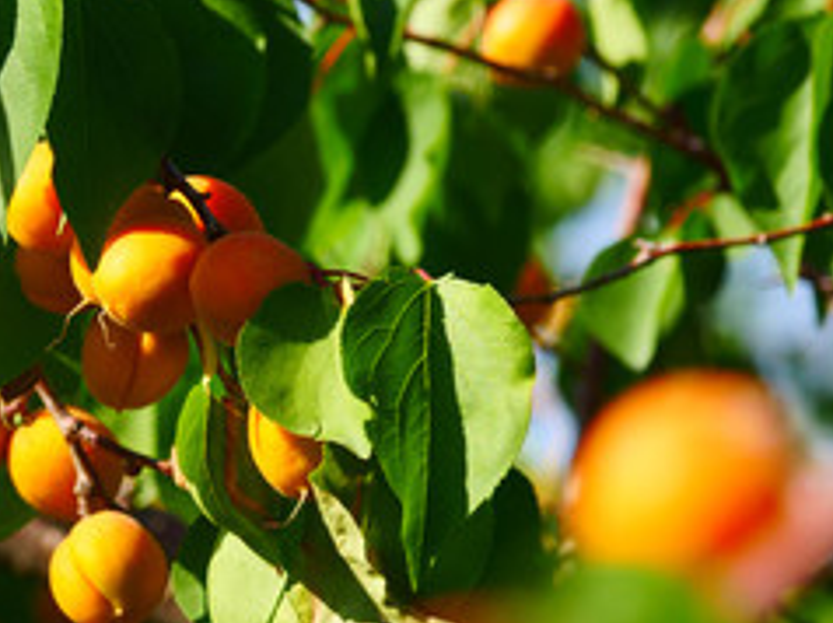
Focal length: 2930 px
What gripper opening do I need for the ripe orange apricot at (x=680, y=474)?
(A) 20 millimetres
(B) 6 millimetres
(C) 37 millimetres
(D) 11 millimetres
(C)
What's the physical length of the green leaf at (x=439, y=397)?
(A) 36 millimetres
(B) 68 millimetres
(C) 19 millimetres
(B)
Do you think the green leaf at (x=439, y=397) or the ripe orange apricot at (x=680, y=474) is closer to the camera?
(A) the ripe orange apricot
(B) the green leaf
(A)
